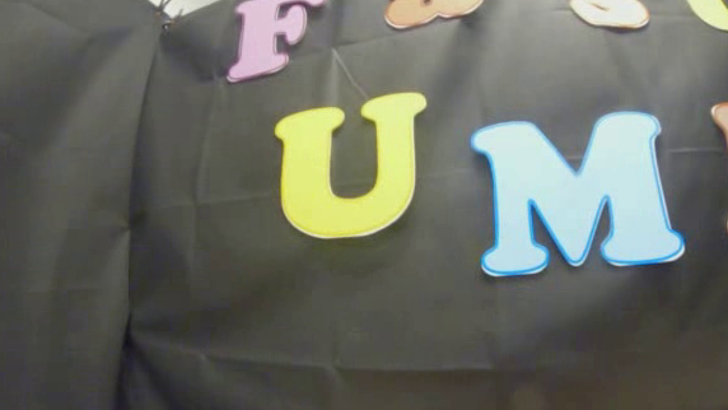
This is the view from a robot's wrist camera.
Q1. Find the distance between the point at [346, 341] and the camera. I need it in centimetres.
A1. 78.1

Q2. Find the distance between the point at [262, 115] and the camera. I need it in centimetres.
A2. 108.5

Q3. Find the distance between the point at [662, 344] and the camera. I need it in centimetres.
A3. 57.5

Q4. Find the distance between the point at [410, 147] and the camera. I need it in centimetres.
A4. 87.8

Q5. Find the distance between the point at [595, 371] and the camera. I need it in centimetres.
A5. 60.4

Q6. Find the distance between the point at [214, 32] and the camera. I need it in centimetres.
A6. 134.6

